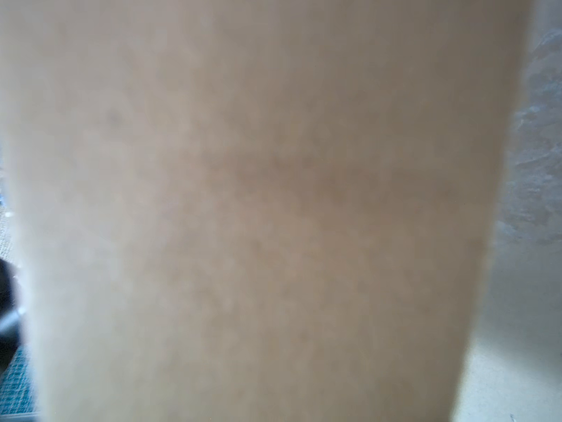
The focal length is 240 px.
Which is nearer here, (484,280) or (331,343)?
(331,343)

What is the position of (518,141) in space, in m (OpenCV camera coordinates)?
(0.211, -0.058, 0.227)

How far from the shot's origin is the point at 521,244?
0.682ft

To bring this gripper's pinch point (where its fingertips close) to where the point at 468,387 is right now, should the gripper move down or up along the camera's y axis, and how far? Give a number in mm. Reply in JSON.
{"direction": "down", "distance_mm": 85}

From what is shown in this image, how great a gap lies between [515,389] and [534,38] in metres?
0.288

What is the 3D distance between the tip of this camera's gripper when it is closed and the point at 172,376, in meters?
0.064

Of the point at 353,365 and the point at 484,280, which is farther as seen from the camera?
the point at 484,280

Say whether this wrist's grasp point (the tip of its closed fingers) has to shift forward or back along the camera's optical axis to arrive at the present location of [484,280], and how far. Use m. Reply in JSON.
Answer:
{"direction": "forward", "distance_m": 0.123}

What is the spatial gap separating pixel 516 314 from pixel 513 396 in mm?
54

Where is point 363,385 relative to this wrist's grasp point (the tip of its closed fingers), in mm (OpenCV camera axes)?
(23, -20, -50)

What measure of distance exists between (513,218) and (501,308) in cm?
7.1

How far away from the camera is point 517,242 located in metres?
0.210

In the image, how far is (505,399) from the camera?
0.625 ft

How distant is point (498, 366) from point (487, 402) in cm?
2.7

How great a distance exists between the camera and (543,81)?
8.94 inches

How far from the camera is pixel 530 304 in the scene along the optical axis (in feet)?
0.638

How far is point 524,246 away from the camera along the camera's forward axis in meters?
0.206

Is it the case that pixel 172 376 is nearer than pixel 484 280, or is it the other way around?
pixel 172 376

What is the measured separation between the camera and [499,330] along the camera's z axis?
7.99 inches

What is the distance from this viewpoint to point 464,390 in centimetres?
20.8

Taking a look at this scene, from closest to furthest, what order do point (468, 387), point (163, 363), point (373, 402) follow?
point (163, 363) → point (373, 402) → point (468, 387)

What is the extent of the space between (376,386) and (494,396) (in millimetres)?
230

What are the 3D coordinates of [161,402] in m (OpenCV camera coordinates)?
(-0.019, 0.029, 0.037)

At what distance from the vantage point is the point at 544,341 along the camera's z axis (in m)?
0.185

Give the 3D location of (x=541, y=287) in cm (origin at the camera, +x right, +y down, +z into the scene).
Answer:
(19.4, 5.3, 19.3)

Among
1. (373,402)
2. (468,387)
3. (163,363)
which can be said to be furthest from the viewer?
(468,387)

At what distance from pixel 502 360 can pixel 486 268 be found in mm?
66
